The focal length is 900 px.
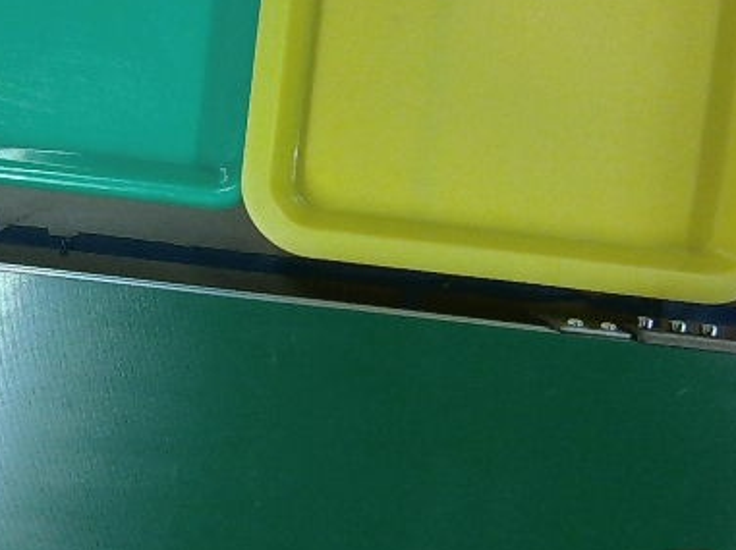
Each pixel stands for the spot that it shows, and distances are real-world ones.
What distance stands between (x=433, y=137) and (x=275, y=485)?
0.186 meters

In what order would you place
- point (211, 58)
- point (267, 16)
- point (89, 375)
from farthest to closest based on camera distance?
point (211, 58)
point (267, 16)
point (89, 375)

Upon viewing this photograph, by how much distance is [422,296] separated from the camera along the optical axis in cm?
46.0

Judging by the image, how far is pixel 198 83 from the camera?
448mm

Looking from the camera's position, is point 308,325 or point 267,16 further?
point 267,16

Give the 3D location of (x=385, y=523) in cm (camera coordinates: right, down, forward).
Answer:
(0.7, 11.0, 40.0)

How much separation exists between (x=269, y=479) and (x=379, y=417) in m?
0.056

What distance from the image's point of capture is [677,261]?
44.5 cm

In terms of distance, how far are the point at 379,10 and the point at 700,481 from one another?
0.265 m

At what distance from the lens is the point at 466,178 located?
45.4 centimetres

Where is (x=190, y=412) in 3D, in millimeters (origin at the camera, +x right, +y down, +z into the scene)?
(-78, 60, 394)

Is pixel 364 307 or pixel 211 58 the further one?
pixel 211 58

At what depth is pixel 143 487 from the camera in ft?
1.299

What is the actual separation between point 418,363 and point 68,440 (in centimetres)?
15.8

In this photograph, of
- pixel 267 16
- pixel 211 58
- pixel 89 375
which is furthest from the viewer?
pixel 211 58

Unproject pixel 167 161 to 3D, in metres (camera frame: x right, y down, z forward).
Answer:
(-0.102, -0.058, 0.450)

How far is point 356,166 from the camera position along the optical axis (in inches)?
17.81

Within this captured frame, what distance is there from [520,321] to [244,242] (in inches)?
5.63

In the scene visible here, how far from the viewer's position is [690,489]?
1.316 ft

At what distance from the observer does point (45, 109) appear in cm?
44.7

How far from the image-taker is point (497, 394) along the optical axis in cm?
39.6

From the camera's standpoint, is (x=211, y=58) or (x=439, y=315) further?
(x=211, y=58)

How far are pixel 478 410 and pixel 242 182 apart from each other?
0.152 metres
